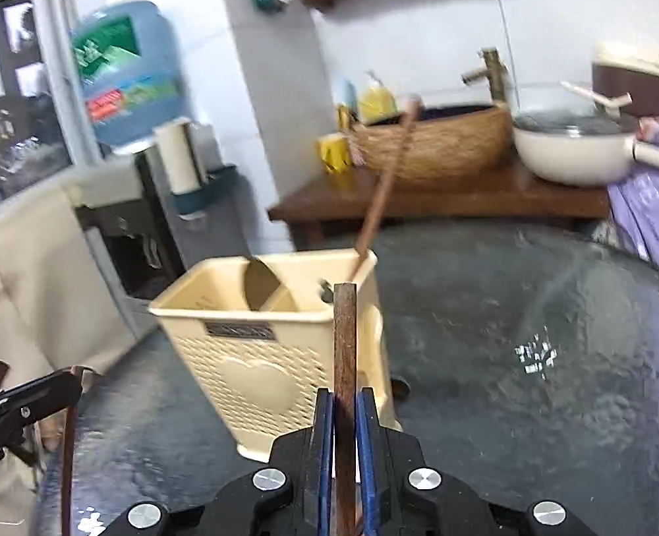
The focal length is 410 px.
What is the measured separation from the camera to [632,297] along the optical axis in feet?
1.195

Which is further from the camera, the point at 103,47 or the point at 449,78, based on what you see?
the point at 449,78

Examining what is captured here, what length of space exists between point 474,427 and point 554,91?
40.59 inches

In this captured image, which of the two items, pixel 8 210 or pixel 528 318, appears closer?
pixel 528 318

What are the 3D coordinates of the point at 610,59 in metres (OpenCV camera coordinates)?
(0.618, -0.483, 0.656)

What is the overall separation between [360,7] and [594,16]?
69.3cm

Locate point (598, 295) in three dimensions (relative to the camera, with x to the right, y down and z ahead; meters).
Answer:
(0.304, 0.026, 0.386)

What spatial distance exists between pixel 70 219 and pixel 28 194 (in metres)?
0.158

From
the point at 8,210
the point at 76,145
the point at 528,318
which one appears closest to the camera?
the point at 528,318

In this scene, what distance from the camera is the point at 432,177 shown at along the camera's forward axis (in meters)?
0.830

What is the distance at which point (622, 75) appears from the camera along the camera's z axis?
2.089ft

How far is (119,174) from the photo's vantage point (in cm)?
88.1

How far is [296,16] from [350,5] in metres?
0.169

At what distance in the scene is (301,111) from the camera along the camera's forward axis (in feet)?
3.725

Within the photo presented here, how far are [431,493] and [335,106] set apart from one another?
4.397 ft

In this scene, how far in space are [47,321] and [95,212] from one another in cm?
34.2

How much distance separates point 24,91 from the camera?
881 mm

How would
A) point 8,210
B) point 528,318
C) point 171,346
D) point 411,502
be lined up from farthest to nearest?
point 8,210 > point 171,346 > point 528,318 > point 411,502

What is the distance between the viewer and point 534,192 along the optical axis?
69.9cm

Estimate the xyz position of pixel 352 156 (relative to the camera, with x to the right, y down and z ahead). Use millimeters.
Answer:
(67, -337, 1194)

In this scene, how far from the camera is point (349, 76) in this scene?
1.209 metres

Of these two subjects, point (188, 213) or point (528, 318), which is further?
point (188, 213)

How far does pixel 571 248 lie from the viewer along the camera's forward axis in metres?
0.491
